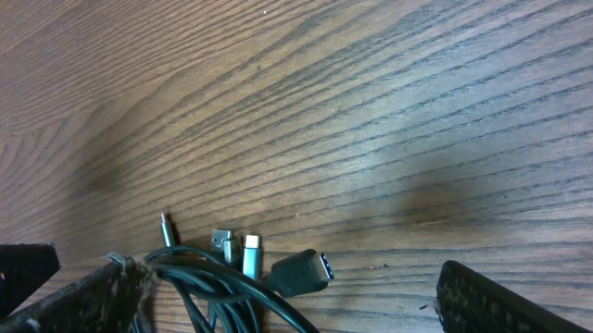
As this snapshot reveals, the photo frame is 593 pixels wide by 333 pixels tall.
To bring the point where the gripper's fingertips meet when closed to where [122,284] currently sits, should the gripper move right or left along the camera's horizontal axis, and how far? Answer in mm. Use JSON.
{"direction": "left", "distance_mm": 46}

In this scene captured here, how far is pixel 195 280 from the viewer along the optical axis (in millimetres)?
164

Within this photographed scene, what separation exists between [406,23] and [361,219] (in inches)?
3.90

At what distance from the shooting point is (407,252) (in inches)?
5.65

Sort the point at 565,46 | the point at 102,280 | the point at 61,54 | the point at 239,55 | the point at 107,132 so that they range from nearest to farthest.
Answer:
the point at 102,280, the point at 565,46, the point at 239,55, the point at 107,132, the point at 61,54

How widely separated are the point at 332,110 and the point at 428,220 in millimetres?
72

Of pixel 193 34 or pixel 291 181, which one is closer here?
pixel 291 181

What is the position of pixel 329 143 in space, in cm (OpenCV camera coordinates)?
(1.9, -1.1, 16.0)

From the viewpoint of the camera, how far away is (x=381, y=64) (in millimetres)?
150

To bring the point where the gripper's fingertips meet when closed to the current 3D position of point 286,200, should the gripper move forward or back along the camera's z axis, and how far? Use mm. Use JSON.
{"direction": "forward", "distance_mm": 74}

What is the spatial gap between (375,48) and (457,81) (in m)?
0.042

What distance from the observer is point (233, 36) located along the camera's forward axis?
0.609ft

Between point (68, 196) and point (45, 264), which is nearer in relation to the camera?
point (45, 264)

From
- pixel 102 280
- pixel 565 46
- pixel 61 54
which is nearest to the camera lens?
pixel 102 280

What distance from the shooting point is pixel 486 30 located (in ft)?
0.433

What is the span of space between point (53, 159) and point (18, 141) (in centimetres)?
6.0

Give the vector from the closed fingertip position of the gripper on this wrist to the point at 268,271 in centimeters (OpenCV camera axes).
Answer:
(-1.4, 2.6, 7.8)

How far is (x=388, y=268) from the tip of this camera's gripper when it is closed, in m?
0.072

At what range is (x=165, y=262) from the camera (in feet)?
0.564

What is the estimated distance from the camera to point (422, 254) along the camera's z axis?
5.53 inches

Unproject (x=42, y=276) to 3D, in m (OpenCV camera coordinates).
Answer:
(-0.132, 0.058, 0.157)

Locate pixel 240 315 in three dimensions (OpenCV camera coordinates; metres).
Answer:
(-0.029, 0.082, 0.162)

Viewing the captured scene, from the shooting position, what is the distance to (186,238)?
0.197 m

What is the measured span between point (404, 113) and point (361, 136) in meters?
0.023

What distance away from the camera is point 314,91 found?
164 mm

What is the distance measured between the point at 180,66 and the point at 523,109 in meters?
0.195

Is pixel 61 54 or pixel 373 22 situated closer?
pixel 373 22
